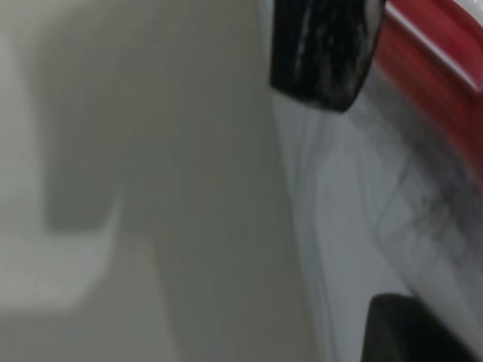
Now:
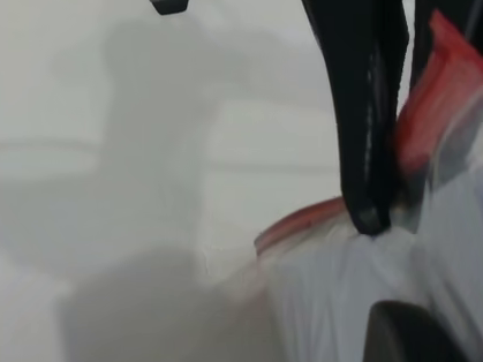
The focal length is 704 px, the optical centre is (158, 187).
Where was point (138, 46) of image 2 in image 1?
out of view
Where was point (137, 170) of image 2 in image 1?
out of view
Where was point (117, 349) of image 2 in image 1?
[48, 87]
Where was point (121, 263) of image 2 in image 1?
out of view
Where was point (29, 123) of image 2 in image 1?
out of view
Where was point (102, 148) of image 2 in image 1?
out of view
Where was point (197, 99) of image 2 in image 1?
out of view
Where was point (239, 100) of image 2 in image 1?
out of view
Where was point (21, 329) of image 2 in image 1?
out of view
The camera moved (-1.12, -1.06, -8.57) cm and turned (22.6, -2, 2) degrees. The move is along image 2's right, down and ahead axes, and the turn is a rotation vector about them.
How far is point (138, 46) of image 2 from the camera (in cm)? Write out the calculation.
Match in image 1: out of view, so can't triangulate
Depth ≈ 46.3 cm
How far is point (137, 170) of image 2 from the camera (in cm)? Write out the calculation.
Match in image 1: out of view, so can't triangulate
Depth ≈ 41.4 cm
